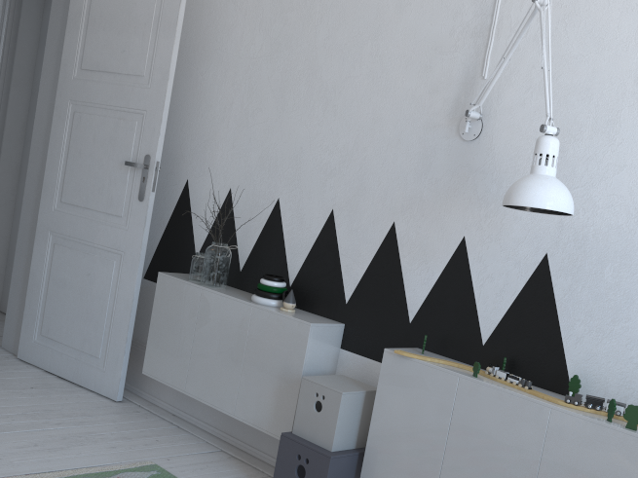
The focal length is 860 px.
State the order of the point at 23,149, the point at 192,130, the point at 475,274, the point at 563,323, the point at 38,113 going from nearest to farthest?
1. the point at 563,323
2. the point at 475,274
3. the point at 192,130
4. the point at 38,113
5. the point at 23,149

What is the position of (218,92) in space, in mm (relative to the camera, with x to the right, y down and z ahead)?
(-440, -643, 3876)

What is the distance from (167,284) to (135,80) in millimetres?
947

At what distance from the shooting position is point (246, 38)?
3.77m

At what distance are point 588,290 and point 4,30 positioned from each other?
4056mm

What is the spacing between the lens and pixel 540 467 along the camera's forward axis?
7.87 ft

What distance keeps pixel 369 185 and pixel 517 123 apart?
0.65 meters

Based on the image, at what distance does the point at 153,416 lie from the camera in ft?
12.4

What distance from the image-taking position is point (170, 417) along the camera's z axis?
3791 mm

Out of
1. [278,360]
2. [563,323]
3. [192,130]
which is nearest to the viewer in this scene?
[563,323]

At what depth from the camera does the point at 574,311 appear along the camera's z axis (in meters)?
2.56

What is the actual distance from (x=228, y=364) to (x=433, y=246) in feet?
3.25

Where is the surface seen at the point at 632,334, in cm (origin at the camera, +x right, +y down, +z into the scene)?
(90, 27, 242)

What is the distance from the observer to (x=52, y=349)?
13.8 ft

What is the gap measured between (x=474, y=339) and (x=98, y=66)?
7.57 feet

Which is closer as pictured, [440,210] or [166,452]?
[440,210]

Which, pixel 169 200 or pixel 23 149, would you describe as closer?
pixel 169 200

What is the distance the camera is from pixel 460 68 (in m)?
2.94

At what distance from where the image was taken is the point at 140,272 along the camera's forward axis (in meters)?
3.88

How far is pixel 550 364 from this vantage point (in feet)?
8.52

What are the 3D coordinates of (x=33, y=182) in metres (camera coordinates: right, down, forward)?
(-1.43, -0.28, 4.45)

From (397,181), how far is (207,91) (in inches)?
48.3

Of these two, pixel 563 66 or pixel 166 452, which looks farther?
pixel 166 452
